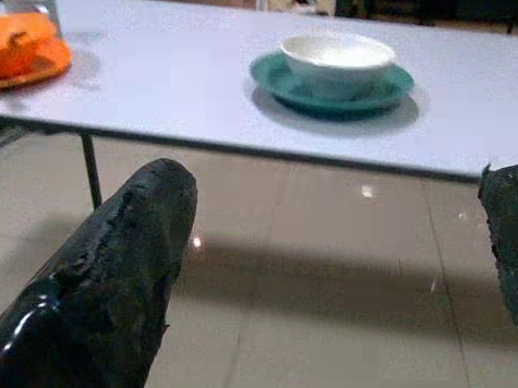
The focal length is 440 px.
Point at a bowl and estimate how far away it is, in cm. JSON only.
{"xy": [339, 67], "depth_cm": 51.1}
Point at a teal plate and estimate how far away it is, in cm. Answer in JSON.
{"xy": [272, 72], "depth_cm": 60.2}
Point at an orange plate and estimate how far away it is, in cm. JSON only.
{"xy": [53, 56], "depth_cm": 63.3}
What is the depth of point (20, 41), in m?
0.57
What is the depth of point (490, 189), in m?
0.10
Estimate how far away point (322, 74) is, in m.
0.53
